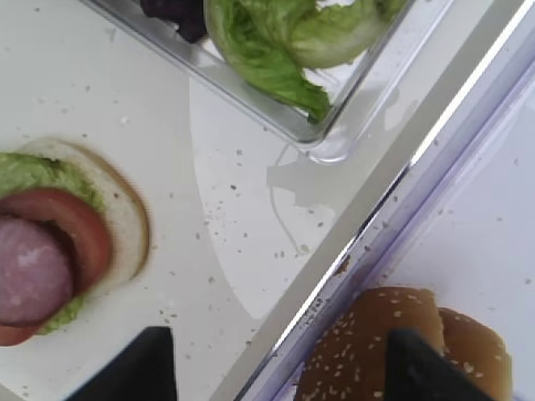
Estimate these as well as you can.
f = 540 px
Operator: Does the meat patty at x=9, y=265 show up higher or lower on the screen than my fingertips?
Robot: Higher.
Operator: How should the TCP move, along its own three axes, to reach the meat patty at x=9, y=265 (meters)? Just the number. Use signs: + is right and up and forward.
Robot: (-0.125, -0.037, 0.127)
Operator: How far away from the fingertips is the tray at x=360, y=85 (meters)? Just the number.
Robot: 0.121
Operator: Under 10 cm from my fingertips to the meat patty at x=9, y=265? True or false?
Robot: False.
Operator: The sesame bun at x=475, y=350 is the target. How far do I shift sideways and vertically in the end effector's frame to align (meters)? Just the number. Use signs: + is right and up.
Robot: (0.073, -0.046)
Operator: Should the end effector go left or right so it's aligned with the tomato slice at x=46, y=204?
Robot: left
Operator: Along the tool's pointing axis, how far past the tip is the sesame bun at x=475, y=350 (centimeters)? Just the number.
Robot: 7.2
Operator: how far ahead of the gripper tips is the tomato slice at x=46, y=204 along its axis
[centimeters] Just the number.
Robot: 14.0
